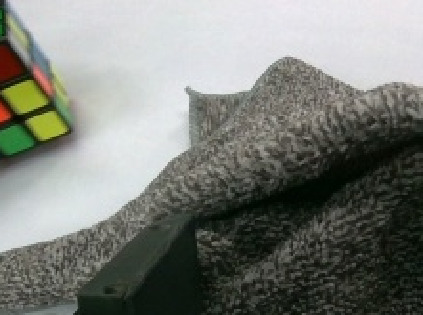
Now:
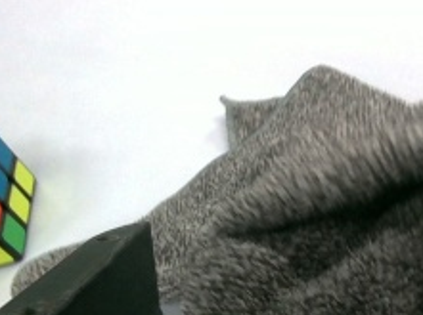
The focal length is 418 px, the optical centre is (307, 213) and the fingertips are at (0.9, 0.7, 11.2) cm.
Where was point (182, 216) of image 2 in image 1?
[131, 210]
